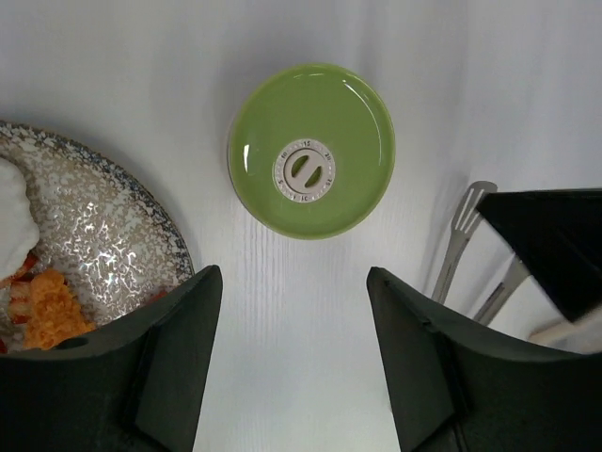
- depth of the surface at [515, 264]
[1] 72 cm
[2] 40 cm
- 2
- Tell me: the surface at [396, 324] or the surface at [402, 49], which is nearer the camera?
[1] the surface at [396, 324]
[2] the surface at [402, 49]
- 1
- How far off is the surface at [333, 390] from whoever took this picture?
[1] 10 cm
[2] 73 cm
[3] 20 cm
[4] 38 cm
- 4
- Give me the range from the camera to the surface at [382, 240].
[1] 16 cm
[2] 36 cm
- 2
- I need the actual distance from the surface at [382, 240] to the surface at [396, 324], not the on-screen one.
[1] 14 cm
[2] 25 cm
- 2
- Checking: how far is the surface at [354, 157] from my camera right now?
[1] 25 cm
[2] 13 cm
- 1
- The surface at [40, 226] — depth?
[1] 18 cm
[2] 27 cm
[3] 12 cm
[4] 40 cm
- 2
